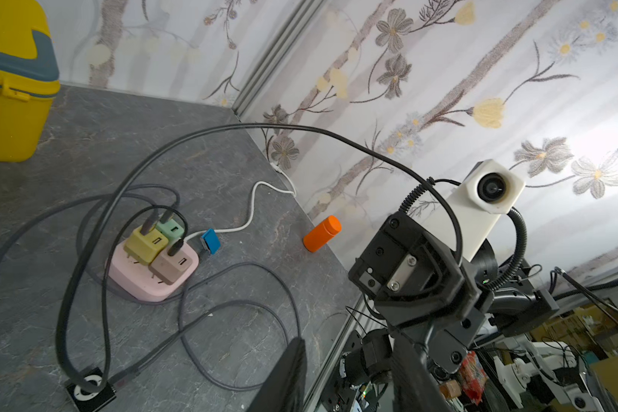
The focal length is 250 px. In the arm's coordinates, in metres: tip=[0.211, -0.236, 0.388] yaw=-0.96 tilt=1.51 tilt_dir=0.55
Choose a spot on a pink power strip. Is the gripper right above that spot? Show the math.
Pink power strip: pixel (129, 272)
Going straight down, the gripper lands: below the image
Gap right in the image ~ -0.094 m
Gap up in the image ~ 0.202 m
Image right, in the arm's axes = (cos(yaw), sin(yaw)) = (cos(-0.96), sin(-0.96)) = (0.574, -0.819)
Image up, in the arm's axes = (-sin(yaw), cos(yaw)) = (0.819, 0.574)
Move = gap right * image right + gap up * image up = -0.094 * (0.574, -0.819) + 0.202 * (0.819, 0.574) = (0.111, 0.193) m
New position = tip + move = (0.211, -0.236) + (0.111, 0.193) = (0.322, -0.043) m
Distance to move = sqrt(0.111**2 + 0.193**2) = 0.223 m
Lined up (within 0.02 m)? 0.223 >= 0.02, so no
